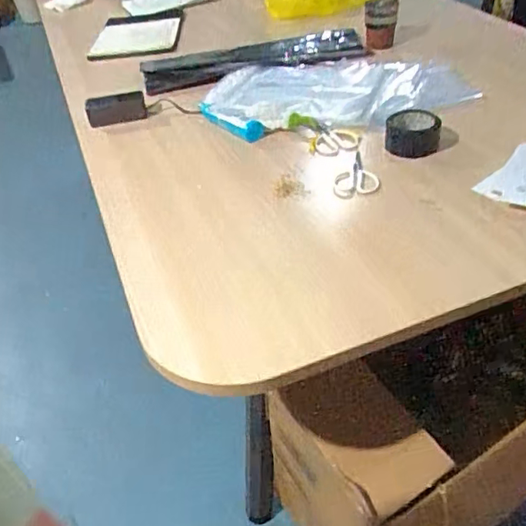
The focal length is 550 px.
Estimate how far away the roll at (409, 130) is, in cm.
107.6
